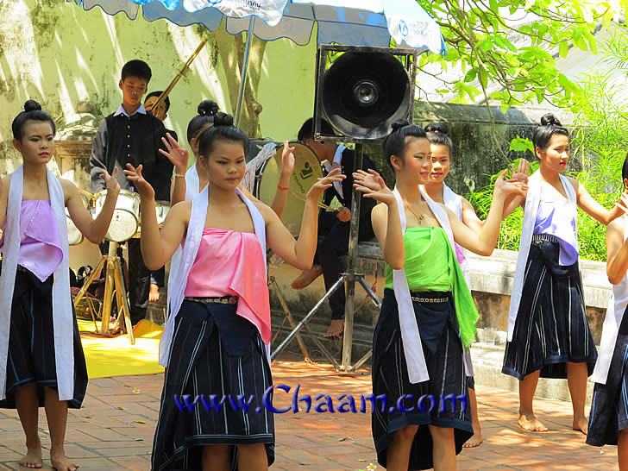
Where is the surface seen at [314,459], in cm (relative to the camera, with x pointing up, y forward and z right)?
(-118, 1004, 0)

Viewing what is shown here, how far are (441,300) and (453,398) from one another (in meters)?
0.46

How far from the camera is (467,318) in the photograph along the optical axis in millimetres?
8686

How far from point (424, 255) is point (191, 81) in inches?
477

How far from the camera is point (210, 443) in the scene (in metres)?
7.68

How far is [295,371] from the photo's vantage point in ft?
46.7

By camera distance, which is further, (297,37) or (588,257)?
(297,37)

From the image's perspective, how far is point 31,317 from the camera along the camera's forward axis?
9.27 m

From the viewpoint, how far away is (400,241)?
825cm

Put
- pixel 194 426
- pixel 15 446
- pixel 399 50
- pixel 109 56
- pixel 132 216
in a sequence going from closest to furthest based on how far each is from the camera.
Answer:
1. pixel 194 426
2. pixel 15 446
3. pixel 399 50
4. pixel 132 216
5. pixel 109 56

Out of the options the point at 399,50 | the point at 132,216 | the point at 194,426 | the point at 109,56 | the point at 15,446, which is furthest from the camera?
the point at 109,56

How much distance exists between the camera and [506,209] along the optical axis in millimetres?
11084

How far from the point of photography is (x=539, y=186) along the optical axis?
11.5 m

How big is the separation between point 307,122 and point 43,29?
5.31m

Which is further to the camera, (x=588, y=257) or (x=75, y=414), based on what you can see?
(x=588, y=257)

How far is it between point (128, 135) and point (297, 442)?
6.13 m

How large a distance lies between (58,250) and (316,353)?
6169mm

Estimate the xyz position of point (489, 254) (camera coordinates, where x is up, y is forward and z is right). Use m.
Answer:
(-0.09, 8.91, 0.82)

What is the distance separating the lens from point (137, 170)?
305 inches

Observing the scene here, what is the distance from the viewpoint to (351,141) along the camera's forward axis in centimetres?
1309

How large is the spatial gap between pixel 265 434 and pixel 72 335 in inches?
73.7

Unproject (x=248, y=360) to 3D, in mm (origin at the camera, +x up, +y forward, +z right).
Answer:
(-515, 7857, -273)

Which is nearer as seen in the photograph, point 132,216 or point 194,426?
point 194,426
